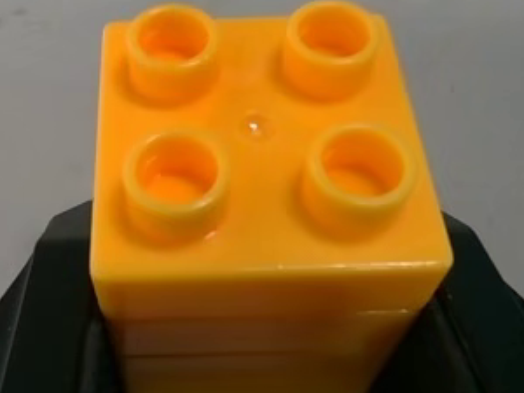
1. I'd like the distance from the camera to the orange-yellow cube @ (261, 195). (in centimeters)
Depth: 6.8 centimeters.
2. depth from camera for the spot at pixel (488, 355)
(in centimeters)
6.6 centimeters from the camera.
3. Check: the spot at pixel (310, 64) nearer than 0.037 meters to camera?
nope
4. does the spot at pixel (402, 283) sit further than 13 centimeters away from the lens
nope
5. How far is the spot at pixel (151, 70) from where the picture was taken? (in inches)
The spot at pixel (151, 70) sits about 2.8 inches away.
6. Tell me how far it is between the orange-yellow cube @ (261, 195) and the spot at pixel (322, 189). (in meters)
It comes to 0.006 meters.
